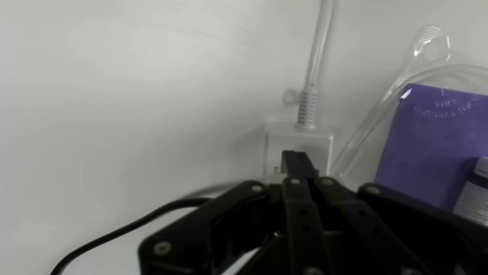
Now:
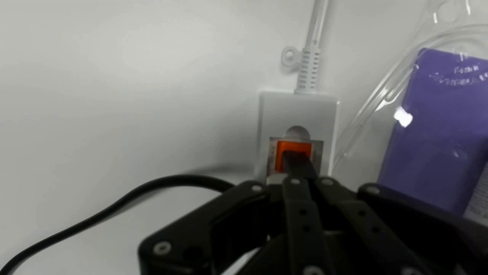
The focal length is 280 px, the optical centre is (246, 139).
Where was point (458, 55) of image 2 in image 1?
[440, 90]
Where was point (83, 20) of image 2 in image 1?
[113, 66]
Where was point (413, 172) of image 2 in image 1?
[401, 189]
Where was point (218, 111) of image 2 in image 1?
[229, 139]
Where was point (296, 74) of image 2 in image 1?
[296, 110]
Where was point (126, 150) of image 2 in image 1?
[151, 172]
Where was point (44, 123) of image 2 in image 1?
[83, 151]
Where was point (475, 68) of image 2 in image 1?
[454, 102]
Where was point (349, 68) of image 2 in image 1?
[343, 102]
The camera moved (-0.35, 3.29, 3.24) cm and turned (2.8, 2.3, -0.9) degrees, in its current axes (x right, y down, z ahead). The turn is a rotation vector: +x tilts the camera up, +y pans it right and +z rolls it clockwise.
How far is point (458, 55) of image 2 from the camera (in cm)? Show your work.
Same point in image 1: (440, 90)
Lens distortion: small
With the camera's turn undone = (440, 90) rotated by (-2.8, -2.3, 0.9) degrees = (423, 108)
Shift in y = 108 - 55 = 53 px
Pixels from centre = 108 - 139 = -31 px
Depth = (focal length * move down - pixels from centre * move ahead) / shift = (280 * 3.29 - (-31) * 3.24) / 53 = (921.2 - (-100.44)) / 53 = 1021.64 / 53 = 19.3 cm
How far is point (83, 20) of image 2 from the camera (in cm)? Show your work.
Same point in image 1: (113, 66)
Lens distortion: small
With the camera's turn undone = (113, 66) rotated by (-2.8, -2.3, 0.9) degrees = (102, 77)
Shift in y = 77 - 20 = 57 px
Pixels from centre = 77 - 139 = -62 px
Depth = (focal length * move down - pixels from centre * move ahead) / shift = (280 * 3.29 - (-62) * 3.24) / 57 = (921.2 - (-200.88)) / 57 = 1122.08 / 57 = 19.7 cm
